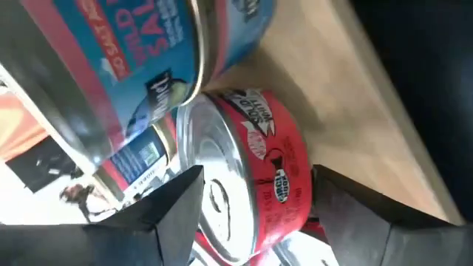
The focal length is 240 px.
Relative to the red-sided tin at (270, 166), is the blue salmon tin at (170, 44) closer to or farther from the camera?

closer

Would moving the gripper to the right take it away from the blue salmon tin at (170, 44)?

yes

I'm trying to figure out the layout here. Is the blue salmon tin at (170, 44) on the left or the right of the red-sided tin at (270, 166) in the photo?

left

To get to the blue salmon tin at (170, 44), what vertical direction in the photo does the red-sided tin at (270, 166) need to move in?

up

